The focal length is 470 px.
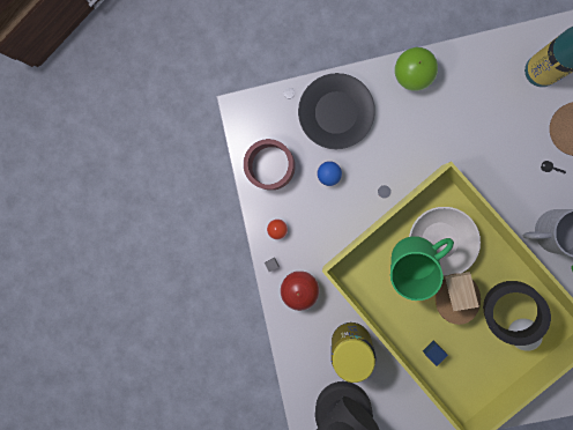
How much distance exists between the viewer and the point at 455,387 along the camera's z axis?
89.7 cm

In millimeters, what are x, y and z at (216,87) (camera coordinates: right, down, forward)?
(-260, -478, 1770)

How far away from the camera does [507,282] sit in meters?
0.822

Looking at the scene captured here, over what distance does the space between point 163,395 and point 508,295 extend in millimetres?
1369

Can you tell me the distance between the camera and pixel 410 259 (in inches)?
33.90

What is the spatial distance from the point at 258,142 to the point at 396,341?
460mm

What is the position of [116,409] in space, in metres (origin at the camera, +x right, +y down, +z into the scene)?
(-0.635, 0.726, 1.821)

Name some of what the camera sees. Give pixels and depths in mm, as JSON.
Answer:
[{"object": "mug", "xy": [417, 268], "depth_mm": 862}, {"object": "bowl", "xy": [453, 228], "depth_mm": 890}, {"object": "bottle", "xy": [566, 53], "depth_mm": 734}, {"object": "jar", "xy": [352, 353], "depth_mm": 796}]

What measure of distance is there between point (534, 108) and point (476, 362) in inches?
19.39

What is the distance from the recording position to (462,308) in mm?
793

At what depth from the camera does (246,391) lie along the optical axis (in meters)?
1.769

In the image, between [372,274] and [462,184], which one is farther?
[372,274]

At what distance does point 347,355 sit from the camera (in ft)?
2.616

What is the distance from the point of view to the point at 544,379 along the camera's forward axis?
82.5 centimetres

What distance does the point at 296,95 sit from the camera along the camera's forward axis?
92.6cm

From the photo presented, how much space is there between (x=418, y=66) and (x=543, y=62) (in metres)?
0.213
